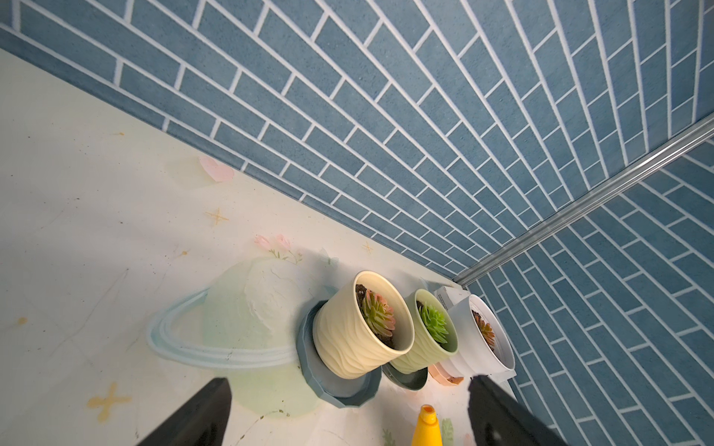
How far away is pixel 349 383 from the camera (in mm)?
331

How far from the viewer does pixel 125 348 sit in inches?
8.36

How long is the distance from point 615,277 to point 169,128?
100.4cm

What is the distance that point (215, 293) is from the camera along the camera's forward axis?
28.9cm

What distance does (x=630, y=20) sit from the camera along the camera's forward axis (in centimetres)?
39.3

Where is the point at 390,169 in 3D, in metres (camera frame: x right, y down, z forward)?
(0.089, -0.137, 0.529)

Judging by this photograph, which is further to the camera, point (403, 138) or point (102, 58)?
point (403, 138)

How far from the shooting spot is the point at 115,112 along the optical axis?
0.345 metres

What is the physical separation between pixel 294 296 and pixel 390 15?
389 mm

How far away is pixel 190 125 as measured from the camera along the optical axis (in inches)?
16.02

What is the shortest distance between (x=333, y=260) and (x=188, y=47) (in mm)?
366

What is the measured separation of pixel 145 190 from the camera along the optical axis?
0.307 meters

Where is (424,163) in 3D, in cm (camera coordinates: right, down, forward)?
(16.3, -15.0, 53.4)

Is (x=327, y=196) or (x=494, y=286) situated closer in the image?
(x=327, y=196)

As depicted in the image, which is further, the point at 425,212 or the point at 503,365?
the point at 425,212

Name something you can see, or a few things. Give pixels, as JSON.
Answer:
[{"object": "succulent", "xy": [485, 332]}]

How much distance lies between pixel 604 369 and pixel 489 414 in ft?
2.580

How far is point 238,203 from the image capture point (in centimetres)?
39.7
